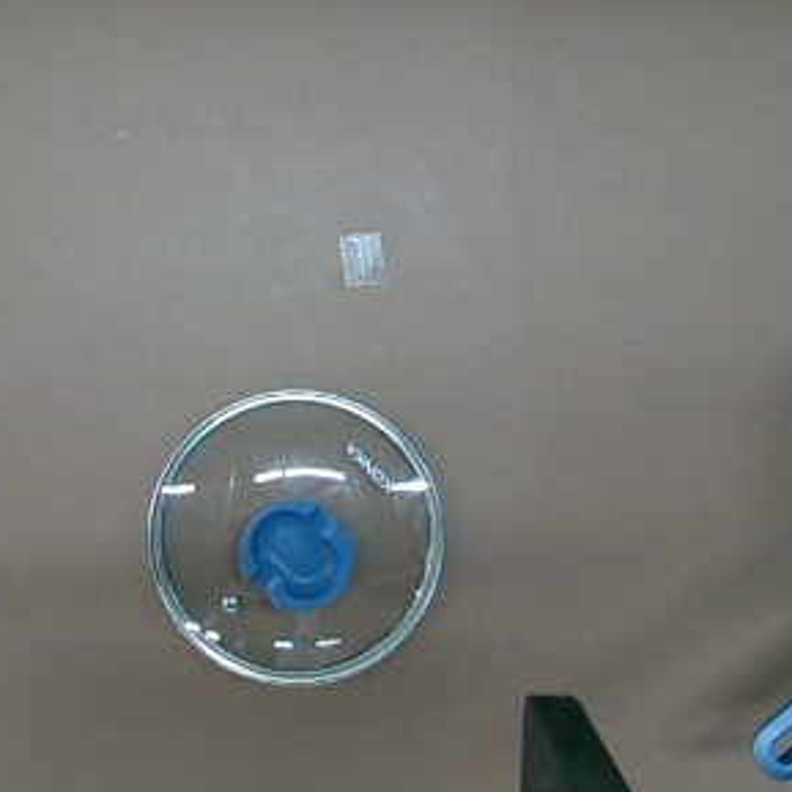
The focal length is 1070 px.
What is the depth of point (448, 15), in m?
0.636
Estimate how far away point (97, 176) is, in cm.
63.5
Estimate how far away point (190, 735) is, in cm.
62.5
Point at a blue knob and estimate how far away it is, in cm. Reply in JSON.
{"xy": [300, 554], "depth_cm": 58.0}
